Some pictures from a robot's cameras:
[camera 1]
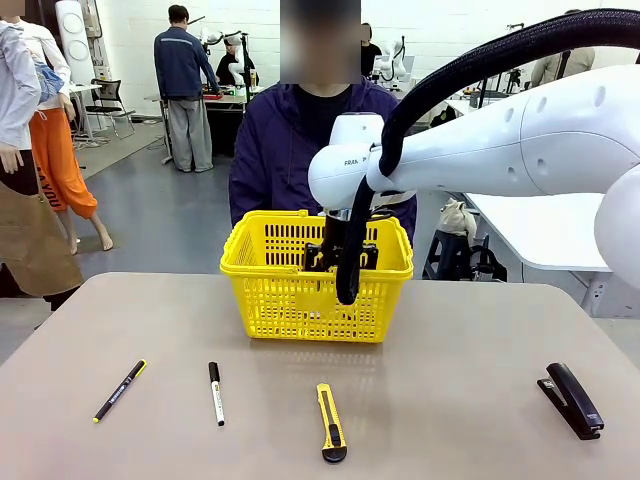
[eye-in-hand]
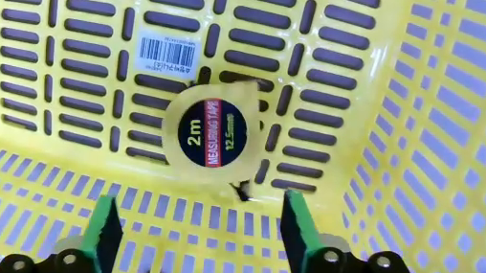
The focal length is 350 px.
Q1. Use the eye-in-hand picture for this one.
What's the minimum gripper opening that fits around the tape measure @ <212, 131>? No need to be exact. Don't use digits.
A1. Six centimetres.

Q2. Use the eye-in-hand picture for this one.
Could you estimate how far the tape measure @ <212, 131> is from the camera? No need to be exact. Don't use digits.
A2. Twenty centimetres.

